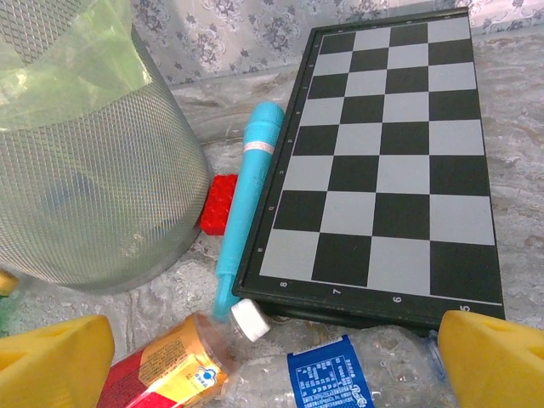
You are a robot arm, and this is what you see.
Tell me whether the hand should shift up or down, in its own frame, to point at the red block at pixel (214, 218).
down
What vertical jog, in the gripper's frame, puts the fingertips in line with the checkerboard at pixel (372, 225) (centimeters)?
down 5.0 cm
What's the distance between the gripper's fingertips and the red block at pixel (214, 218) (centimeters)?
24.4 cm
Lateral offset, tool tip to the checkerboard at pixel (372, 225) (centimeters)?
right 7.5 cm
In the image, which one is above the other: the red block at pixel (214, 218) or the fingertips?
the red block at pixel (214, 218)
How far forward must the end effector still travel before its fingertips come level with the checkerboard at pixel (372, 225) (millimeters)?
151 mm
